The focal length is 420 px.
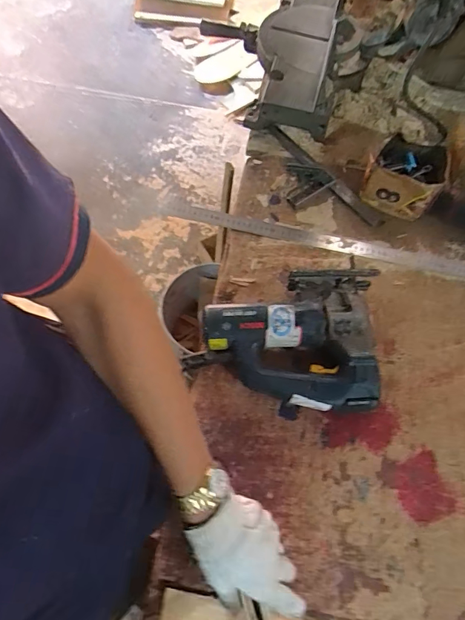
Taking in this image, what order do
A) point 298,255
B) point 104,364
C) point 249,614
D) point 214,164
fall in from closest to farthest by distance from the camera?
point 104,364, point 249,614, point 298,255, point 214,164

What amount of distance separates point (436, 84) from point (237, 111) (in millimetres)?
1040

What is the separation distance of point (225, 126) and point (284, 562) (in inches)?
63.50

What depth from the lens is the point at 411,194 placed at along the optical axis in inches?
26.72

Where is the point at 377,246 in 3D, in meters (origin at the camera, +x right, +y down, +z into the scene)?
(0.238, -0.104, 0.696)

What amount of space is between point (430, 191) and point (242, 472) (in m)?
0.50

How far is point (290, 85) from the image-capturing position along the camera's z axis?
30.54 inches

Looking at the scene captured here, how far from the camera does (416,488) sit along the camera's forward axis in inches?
21.68

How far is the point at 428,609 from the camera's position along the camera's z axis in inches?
19.43

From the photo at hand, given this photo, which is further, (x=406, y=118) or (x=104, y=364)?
(x=406, y=118)

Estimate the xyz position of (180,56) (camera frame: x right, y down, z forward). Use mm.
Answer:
(-225, -1103, 1846)

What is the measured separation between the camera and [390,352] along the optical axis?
627mm

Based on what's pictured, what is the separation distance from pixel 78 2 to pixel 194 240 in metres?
1.45

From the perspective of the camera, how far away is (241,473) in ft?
1.81

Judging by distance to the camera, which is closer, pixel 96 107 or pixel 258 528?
pixel 258 528

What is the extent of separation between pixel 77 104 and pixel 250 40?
1.18 m

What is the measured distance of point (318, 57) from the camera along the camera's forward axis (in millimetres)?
802

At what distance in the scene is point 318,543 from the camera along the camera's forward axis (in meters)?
0.52

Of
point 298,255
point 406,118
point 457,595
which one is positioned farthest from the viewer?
point 406,118

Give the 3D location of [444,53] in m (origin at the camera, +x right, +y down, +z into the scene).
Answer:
(0.367, -0.443, 0.733)

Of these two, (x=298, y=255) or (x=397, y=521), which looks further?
(x=298, y=255)

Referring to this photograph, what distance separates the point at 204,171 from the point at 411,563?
142.9 centimetres

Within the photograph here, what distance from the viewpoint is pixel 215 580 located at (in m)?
0.44
